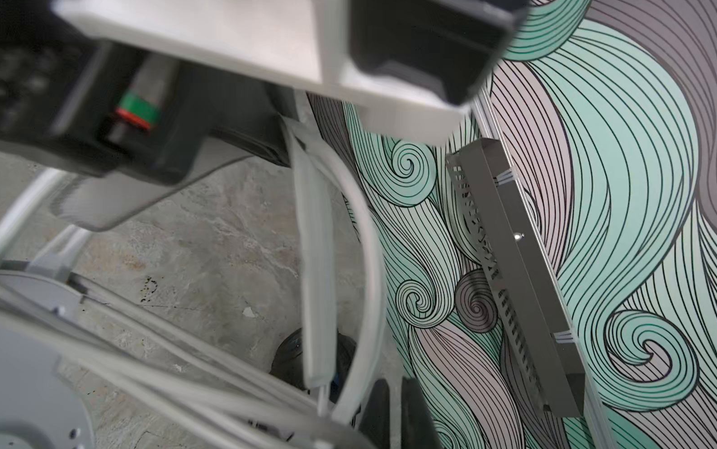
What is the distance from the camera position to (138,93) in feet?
0.259

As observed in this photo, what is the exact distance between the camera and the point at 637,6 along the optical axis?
393mm

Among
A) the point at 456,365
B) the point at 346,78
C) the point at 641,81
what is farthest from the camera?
the point at 456,365

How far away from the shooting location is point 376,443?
0.068m

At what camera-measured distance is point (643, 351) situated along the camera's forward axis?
17.74 inches

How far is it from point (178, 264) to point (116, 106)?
0.458m

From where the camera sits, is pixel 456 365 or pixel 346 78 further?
pixel 456 365

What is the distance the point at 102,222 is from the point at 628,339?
26.39 inches

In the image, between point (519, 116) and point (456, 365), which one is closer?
point (519, 116)

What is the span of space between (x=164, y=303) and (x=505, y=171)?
55.5 centimetres

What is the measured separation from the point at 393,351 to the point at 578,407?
40.9 centimetres

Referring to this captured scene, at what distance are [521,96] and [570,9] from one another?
13.4 centimetres

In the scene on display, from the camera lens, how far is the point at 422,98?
6.5 cm

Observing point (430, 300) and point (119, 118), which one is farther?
point (430, 300)

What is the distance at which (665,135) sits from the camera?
0.394 m

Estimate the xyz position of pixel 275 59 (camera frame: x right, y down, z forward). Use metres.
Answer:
(-0.019, -0.035, 0.072)

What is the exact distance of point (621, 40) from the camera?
410 millimetres

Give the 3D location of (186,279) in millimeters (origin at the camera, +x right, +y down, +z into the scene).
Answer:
(-247, 75, 481)

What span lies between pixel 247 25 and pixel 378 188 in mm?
670

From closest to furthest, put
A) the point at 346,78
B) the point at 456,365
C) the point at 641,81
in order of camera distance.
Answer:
the point at 346,78, the point at 641,81, the point at 456,365

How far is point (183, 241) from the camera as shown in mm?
495

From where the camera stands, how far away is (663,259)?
417 mm

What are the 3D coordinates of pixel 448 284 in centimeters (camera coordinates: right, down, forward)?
(20.4, 12.6, 66.4)
